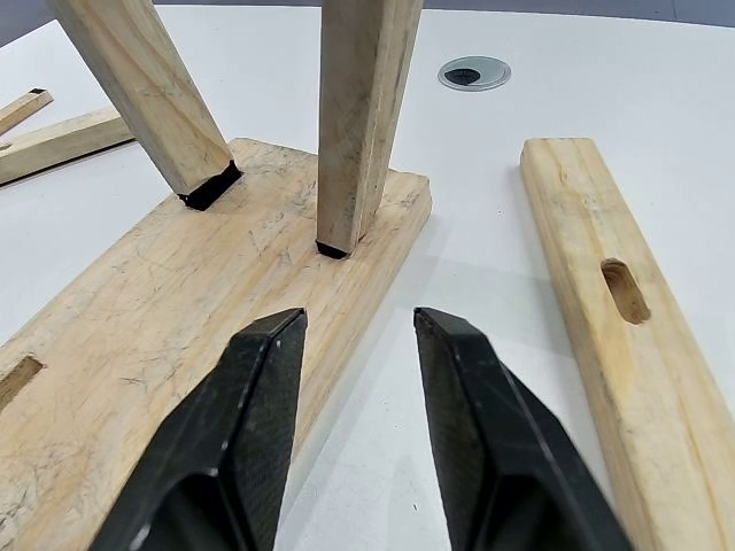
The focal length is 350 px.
> Point <157, 274> vs point <531, 95>: is the first one nearer the camera? Yes or no?
yes
> Which is nearer in depth, point <705, 530> or point <455, 219>?
Point <705, 530> is closer.
> Which is closer to the camera if you compare point <186, 303> and point <658, 336>?
Point <658, 336> is nearer.
> Give the depth of point <325, 101> relative to the camera.
Depth: 113 mm.
> How far from point <658, 336> is point <455, 219>?
They're about 112 mm apart.
